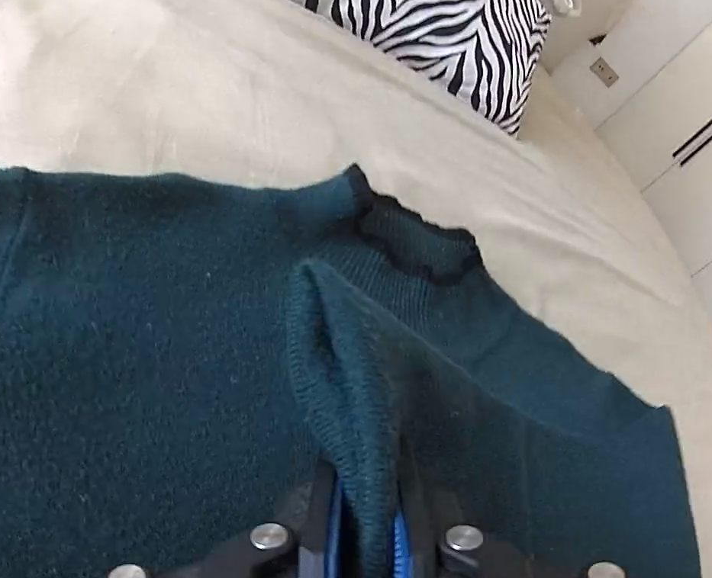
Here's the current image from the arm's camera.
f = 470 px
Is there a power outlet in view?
Yes, on the wall at the upper right.

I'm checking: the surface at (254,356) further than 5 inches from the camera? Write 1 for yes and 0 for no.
1

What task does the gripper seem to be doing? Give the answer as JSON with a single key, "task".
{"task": "folding a sweater"}

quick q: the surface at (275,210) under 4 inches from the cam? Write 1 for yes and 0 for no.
0

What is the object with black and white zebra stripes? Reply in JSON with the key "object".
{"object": "pillow"}

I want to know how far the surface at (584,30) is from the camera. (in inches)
around 61.4 inches

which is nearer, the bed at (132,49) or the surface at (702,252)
the bed at (132,49)

